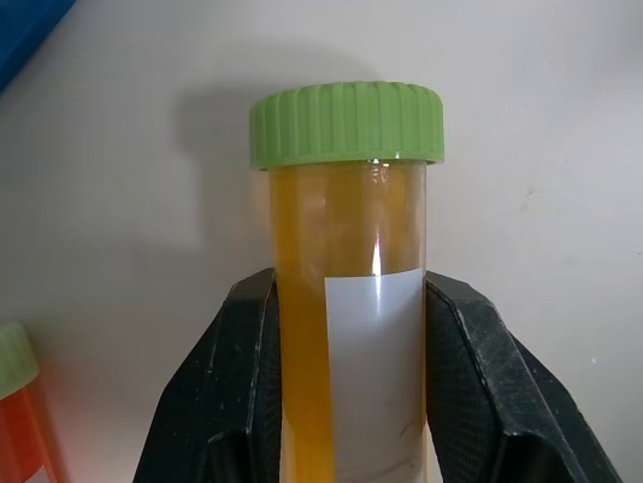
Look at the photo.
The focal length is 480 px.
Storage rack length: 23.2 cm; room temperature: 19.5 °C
<question>Which has the lower depth value, pixel (606, 112) or the yellow tube seen at (352, 316)?</question>
<answer>the yellow tube seen at (352, 316)</answer>
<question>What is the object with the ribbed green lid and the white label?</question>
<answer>A capped plastic sample tube</answer>
<question>Can you estimate how far the yellow tube seen at (352, 316) is from pixel (149, 168)?</question>
<answer>5.8 centimeters</answer>
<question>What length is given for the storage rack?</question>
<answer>23.2 cm</answer>
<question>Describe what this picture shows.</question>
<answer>A black gripper holds a yellow-orange tube with a green cap and a white label over a pale surface, with part of a red-orange tube at the left edge and something blue in the top left corner.</answer>
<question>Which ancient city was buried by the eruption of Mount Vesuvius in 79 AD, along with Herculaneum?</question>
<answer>Pompeii was buried by the eruption along with Herculaneum.</answer>
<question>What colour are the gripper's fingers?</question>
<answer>Black</answer>
